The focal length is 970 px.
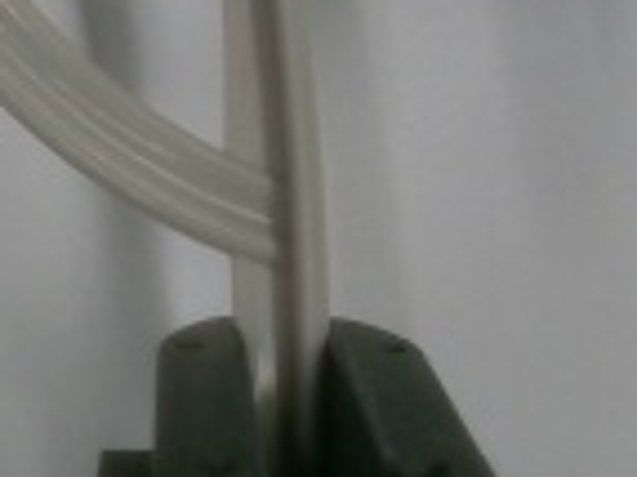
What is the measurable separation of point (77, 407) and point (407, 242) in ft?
0.185

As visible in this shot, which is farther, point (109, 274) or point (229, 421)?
point (109, 274)

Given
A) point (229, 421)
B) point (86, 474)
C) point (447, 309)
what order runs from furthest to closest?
point (447, 309), point (86, 474), point (229, 421)

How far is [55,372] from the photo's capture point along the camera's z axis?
13.3 cm

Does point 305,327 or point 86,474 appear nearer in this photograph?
point 305,327

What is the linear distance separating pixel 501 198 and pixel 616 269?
23 mm

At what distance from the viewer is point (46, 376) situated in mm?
133

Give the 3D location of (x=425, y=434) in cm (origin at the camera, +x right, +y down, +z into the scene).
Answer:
(0.8, 1.6, 8.0)

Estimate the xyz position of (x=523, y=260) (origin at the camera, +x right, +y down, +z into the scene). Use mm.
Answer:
(32, 4, 159)

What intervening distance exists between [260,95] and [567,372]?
8.5cm

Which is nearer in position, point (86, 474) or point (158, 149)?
point (158, 149)

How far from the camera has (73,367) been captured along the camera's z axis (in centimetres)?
13.4

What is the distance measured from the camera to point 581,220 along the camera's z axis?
163 millimetres

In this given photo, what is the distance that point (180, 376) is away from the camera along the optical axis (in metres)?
0.087

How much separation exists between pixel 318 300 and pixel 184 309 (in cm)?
5.0

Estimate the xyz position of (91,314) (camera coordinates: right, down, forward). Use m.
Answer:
(-0.033, 0.011, 0.136)

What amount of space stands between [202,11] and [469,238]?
2.12 inches

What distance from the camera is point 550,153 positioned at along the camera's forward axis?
0.534 feet

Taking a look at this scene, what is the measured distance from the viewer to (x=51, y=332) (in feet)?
0.440

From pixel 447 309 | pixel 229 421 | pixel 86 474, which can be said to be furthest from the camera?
pixel 447 309

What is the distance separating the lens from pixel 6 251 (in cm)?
13.4

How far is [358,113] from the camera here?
153 mm

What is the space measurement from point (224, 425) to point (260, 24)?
41 mm
